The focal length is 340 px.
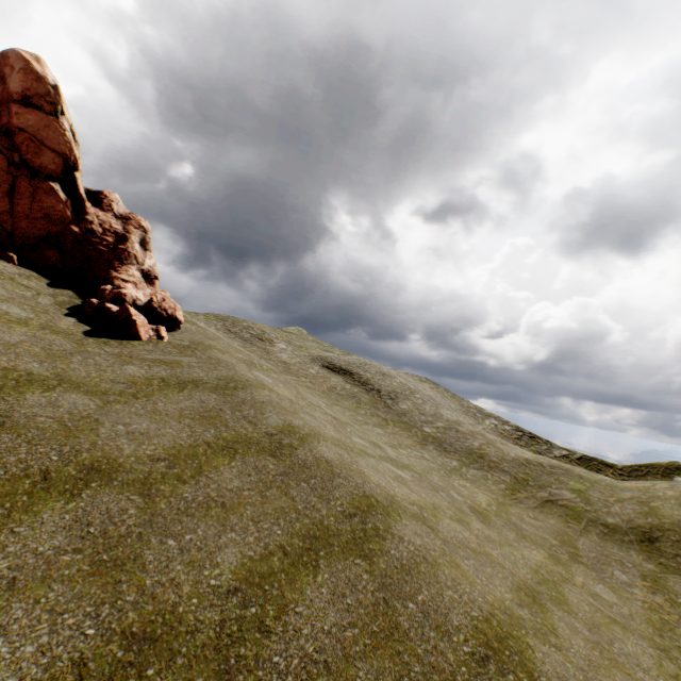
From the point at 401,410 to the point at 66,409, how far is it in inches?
954

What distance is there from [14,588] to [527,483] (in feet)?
76.0

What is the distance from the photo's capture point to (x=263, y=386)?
12664 mm

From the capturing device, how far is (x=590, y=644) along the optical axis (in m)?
8.16

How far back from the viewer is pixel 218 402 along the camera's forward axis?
10.1m

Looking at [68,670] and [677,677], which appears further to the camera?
[677,677]

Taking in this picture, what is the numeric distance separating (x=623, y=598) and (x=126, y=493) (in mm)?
16403

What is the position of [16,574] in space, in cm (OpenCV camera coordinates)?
(-427, 308, 449)

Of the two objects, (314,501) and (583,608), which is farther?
(583,608)

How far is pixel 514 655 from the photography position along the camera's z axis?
5.85m

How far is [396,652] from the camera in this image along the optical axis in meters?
5.21

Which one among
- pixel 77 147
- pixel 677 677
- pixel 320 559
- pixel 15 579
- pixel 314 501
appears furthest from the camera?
pixel 77 147

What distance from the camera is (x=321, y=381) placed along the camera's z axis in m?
31.1

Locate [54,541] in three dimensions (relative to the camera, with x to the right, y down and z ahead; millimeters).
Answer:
(-4205, 2952, 5012)

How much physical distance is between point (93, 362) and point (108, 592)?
674cm

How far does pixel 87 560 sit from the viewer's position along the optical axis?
16.3 ft

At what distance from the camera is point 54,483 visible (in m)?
5.80

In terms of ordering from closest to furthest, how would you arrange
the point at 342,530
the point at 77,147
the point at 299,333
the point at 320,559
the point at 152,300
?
the point at 320,559 < the point at 342,530 < the point at 152,300 < the point at 77,147 < the point at 299,333

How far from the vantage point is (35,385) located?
758 cm

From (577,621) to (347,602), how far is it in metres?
7.64

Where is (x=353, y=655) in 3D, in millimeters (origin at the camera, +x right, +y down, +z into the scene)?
(195, 4615, 4980)

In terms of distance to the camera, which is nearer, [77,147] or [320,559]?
[320,559]

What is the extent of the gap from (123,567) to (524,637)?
7319 millimetres
